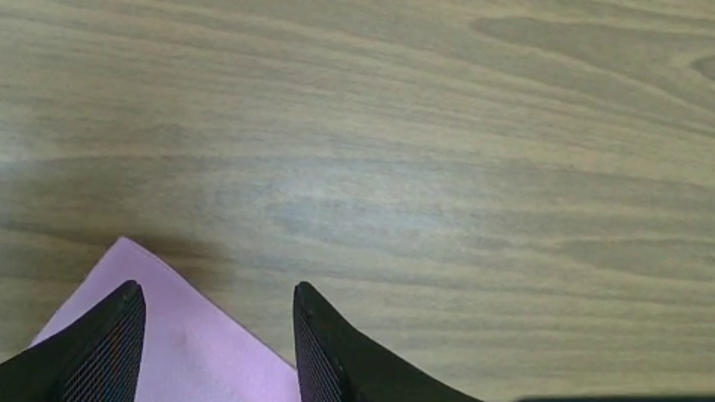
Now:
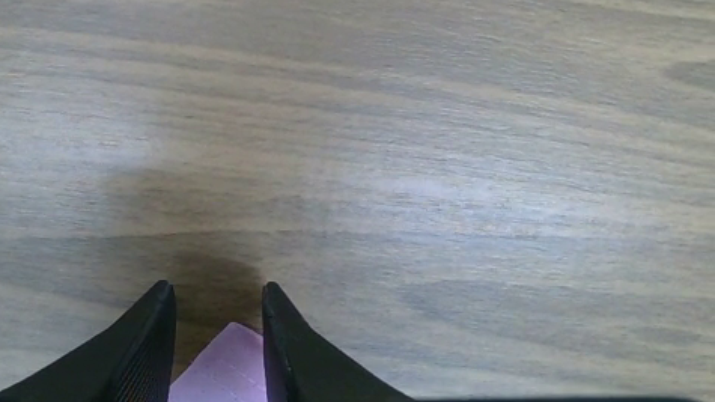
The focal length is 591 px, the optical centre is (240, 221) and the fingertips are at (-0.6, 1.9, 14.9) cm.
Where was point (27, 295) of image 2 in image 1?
out of view
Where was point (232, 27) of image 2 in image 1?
out of view
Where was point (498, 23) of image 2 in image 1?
out of view
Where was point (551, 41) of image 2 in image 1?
out of view
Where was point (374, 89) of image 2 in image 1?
[240, 30]
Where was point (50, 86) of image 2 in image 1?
out of view
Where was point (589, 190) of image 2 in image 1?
[421, 121]
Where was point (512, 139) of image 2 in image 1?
[356, 76]
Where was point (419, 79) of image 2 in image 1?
[278, 22]
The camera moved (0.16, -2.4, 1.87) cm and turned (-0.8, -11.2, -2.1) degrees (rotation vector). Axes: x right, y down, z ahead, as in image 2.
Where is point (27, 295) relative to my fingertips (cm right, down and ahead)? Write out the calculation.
In image 1: out of view, so can't triangulate
Estimated depth ≈ 15.1 cm
Right of the camera = (x - centre x) × depth / focal length = (27 - 240) × 15.1 / 591 = -5.4 cm
Down from the camera = (y - centre y) × depth / focal length = (295 - 221) × 15.1 / 591 = 1.9 cm
From the fingertips = (right, down, depth) - fingertips = (-5.4, 1.9, 15.1) - (-0.6, 1.9, 14.9) = (-4.8, 0.0, 0.2) cm
Between the fingers? maybe
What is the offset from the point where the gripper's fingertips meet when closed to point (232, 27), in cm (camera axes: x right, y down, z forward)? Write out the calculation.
In image 1: out of view, so can't triangulate
Estimated depth ≈ 14.4 cm
Right of the camera = (x - centre x) × depth / focal length = (232 - 240) × 14.4 / 591 = -0.2 cm
Down from the camera = (y - centre y) × depth / focal length = (27 - 221) × 14.4 / 591 = -4.7 cm
From the fingertips = (right, down, depth) - fingertips = (-0.2, -4.7, 14.4) - (-0.6, 1.9, 14.9) = (0.4, -6.6, -0.5) cm
Between the fingers? no
